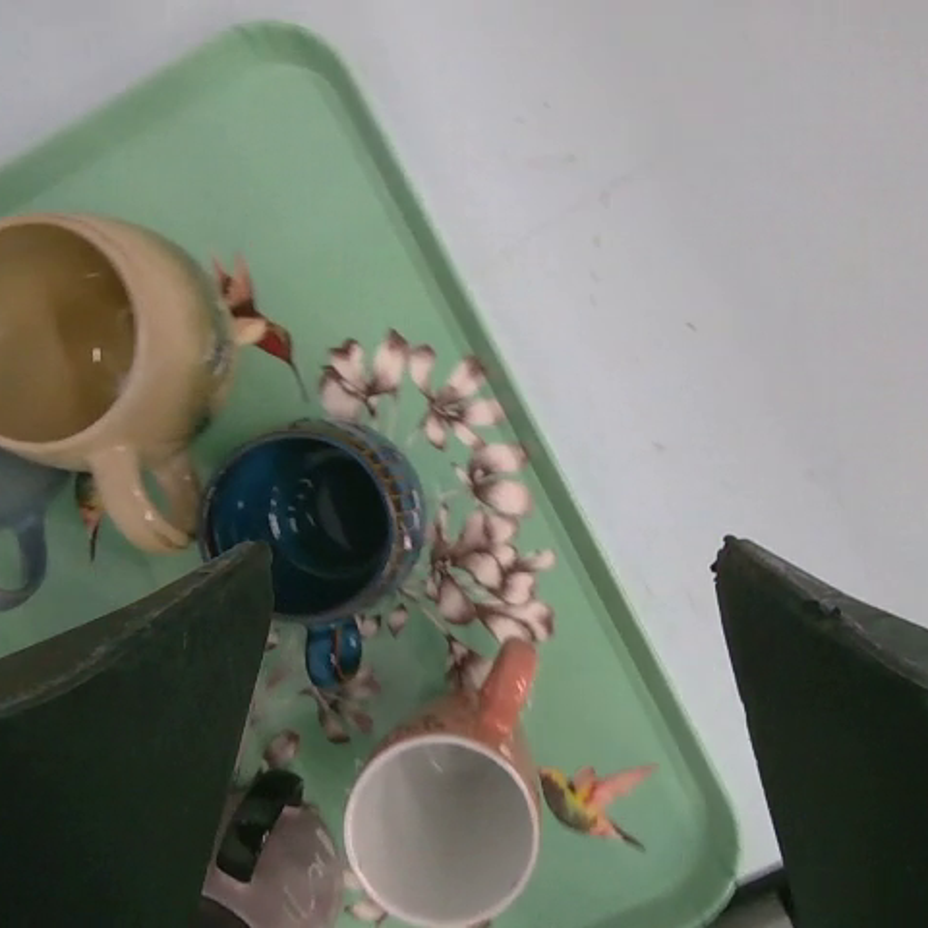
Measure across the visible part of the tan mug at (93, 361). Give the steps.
True size: about 9.3 cm
Edge pixels: (28, 456), (173, 246)
Size in the image = sqrt((173 - 28)^2 + (456 - 246)^2) = 255 px
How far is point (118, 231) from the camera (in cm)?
27.0
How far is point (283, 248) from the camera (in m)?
0.35
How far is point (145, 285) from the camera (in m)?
0.27
